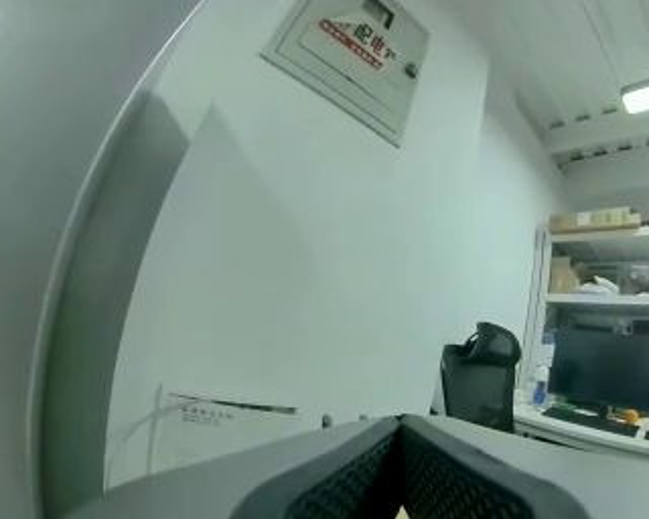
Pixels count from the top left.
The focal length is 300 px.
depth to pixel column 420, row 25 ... 0.967m.
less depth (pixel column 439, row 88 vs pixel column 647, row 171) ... Pixel column 439, row 88.
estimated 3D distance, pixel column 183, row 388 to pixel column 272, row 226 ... 0.395m.
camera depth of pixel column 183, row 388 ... 0.607m.
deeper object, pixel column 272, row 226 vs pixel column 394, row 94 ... Pixel column 394, row 94.
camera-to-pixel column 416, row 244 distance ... 0.916m.
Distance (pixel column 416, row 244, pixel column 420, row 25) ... 0.867m.
